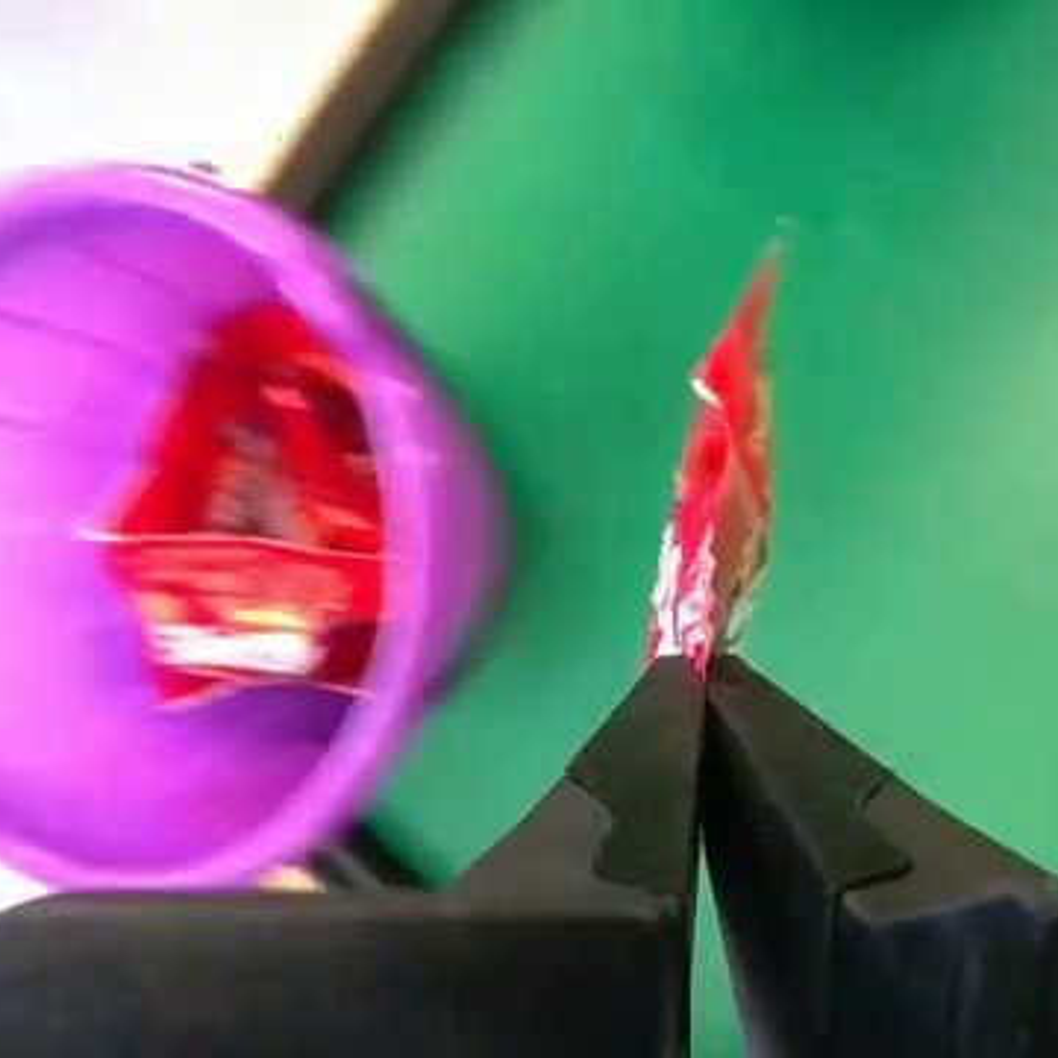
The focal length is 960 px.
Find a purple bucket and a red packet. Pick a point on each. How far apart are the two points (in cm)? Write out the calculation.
Purple bucket: at (45, 307), depth ≈ 24.1 cm
Red packet: at (248, 439), depth ≈ 28.7 cm
Difference in the image plane ≈ 4.5 cm
Depth difference = 28.7 − 24.1 = 4.6 cm
Total distance = √(difference in the image plane² + depth difference²) = √(4.5² + 4.6²) = 6.4 cm
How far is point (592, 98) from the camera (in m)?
0.316
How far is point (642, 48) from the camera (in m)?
0.312
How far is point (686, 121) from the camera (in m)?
0.310
